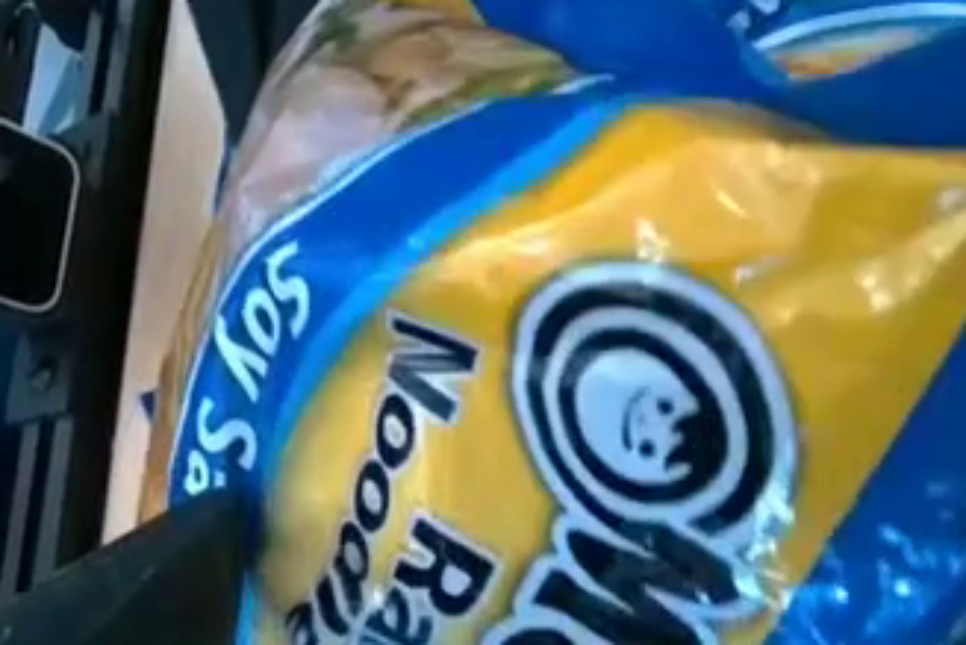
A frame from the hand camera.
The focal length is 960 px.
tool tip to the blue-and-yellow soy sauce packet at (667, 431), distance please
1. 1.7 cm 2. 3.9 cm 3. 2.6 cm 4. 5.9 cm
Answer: 2. 3.9 cm
